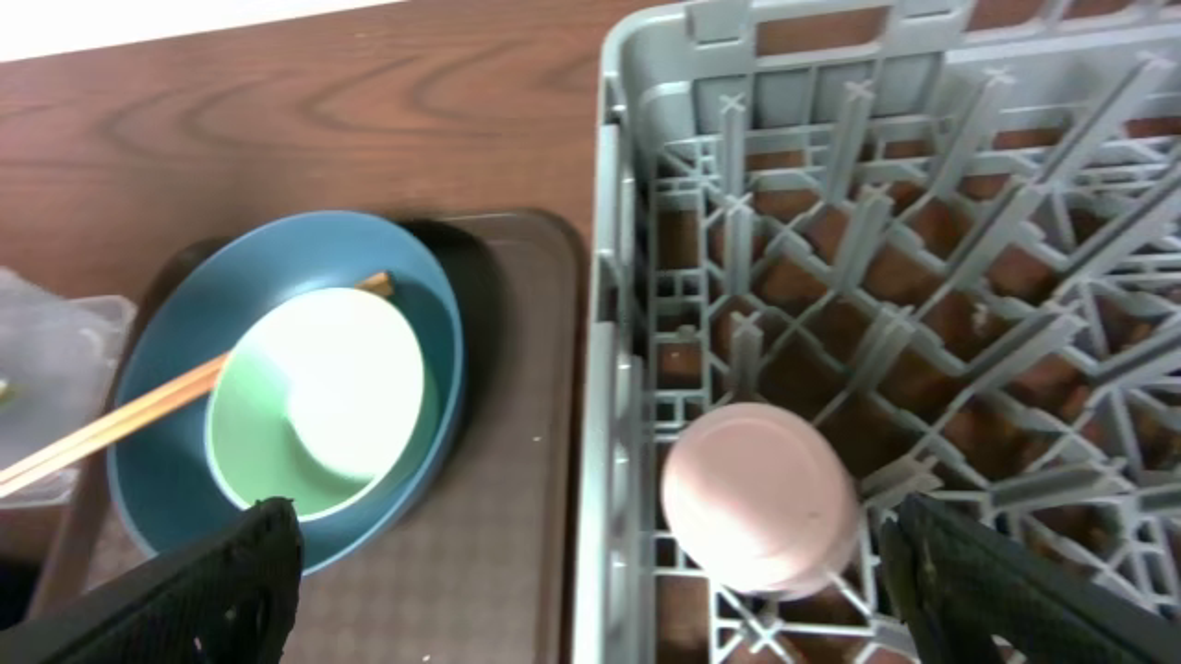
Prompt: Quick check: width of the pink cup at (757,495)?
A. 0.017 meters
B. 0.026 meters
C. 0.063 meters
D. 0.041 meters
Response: C. 0.063 meters

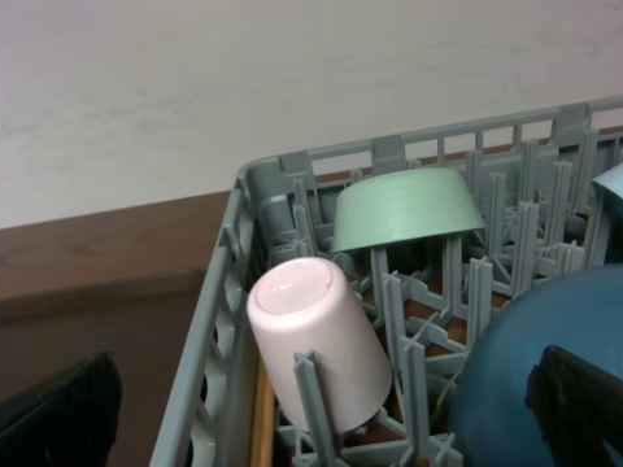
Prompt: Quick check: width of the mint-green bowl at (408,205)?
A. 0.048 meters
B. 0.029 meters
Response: A. 0.048 meters

